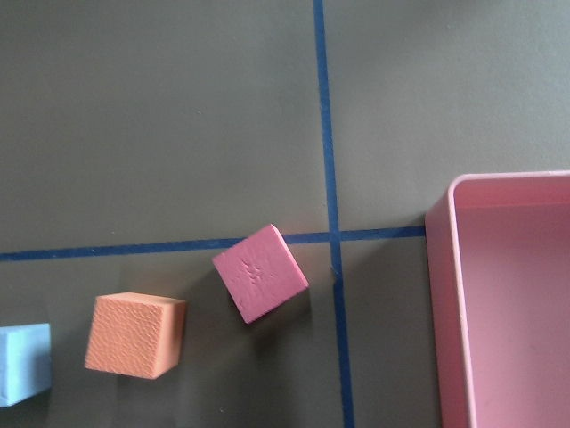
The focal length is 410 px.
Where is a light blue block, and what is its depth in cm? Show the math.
Location: (24, 343)
Edges: (25, 325), (25, 399)
Span in pixels = 399 - 325 = 74 px
Physical span: about 6.8 cm
Distance = focal length * physical span / span in pixels = 410 * 6.8 / 74 = 37.7 cm
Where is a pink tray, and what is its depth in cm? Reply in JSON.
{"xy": [497, 231], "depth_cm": 39.6}
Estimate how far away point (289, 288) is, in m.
0.35
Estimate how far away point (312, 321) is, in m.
0.40
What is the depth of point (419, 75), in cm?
43.3
